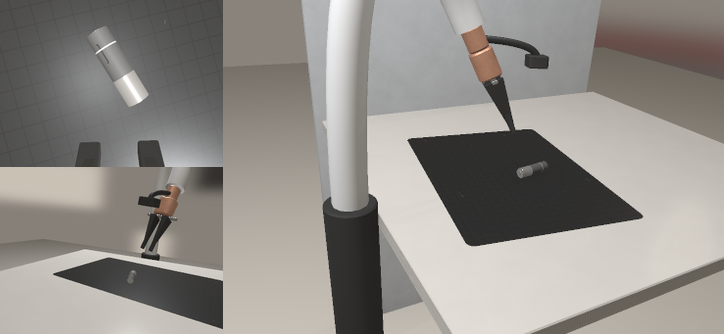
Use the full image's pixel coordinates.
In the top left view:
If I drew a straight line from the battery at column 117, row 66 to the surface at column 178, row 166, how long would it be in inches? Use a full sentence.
The segment joining the battery at column 117, row 66 and the surface at column 178, row 166 has a length of 4.4 inches.
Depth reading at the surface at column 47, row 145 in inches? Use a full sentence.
The distance from the camera to the surface at column 47, row 145 is 8.3 inches.
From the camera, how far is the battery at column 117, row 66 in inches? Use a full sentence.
The battery at column 117, row 66 appears at a camera distance of 7.7 inches.
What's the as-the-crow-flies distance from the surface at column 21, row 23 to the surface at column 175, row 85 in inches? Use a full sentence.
The estimated distance from the surface at column 175, row 85 to the surface at column 21, row 23 is 5.9 inches.
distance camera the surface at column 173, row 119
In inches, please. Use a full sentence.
The depth at the surface at column 173, row 119 is 8.7 inches.
